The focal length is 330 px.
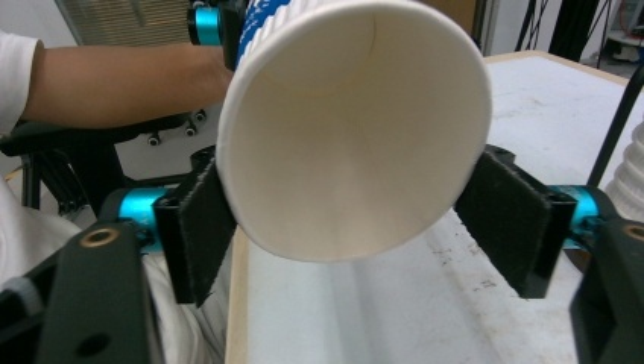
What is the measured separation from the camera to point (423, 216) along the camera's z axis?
109mm

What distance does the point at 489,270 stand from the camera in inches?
9.00

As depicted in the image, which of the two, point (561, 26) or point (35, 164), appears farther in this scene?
point (561, 26)

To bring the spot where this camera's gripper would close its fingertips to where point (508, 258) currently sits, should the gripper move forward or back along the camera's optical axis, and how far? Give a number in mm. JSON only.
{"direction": "back", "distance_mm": 27}

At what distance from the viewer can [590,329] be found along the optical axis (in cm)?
6.6

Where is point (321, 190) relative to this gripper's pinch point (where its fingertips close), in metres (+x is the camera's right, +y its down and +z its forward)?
(-0.009, -0.003, 0.012)

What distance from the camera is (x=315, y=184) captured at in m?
0.12

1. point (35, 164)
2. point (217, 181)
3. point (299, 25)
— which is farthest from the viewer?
point (35, 164)

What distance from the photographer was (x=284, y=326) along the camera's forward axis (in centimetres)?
21.2

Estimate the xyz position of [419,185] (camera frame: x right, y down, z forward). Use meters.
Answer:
(0.033, 0.002, 0.112)

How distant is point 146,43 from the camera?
2052mm

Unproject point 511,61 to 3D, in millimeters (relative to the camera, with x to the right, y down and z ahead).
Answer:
(330, -209, 571)

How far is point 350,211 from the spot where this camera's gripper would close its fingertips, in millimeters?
10

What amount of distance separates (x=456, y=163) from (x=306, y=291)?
0.17 m

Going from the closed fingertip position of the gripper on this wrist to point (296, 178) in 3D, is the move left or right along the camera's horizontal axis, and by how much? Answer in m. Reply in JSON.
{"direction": "left", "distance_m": 0.018}

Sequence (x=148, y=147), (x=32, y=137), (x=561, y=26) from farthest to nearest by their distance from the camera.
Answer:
(x=148, y=147) → (x=561, y=26) → (x=32, y=137)

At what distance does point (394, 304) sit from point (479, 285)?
0.06 metres

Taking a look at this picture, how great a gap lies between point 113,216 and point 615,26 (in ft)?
10.55

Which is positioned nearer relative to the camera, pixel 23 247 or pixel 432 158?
pixel 432 158

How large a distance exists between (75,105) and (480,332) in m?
0.40

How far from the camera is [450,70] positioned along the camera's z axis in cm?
9.0

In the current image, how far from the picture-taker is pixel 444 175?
0.10 metres

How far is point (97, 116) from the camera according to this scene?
1.129 feet

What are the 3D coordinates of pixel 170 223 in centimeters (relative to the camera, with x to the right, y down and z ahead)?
(-3.2, 0.9, 7.0)

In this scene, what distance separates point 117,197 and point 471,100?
9.7 centimetres

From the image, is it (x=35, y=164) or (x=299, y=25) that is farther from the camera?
(x=35, y=164)

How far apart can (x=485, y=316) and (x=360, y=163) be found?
143 mm
